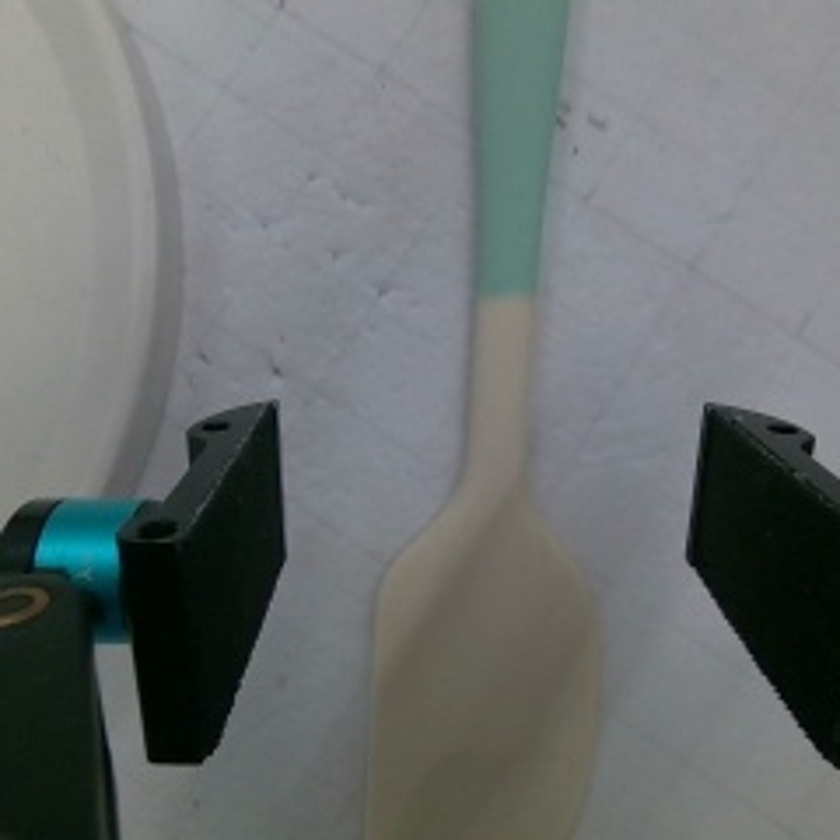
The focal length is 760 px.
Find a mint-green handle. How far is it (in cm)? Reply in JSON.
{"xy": [537, 36], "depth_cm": 14.6}
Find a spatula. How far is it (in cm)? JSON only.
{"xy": [484, 617], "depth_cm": 14.0}
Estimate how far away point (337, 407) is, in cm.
14.4
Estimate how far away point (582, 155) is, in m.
0.145
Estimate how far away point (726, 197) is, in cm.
14.5
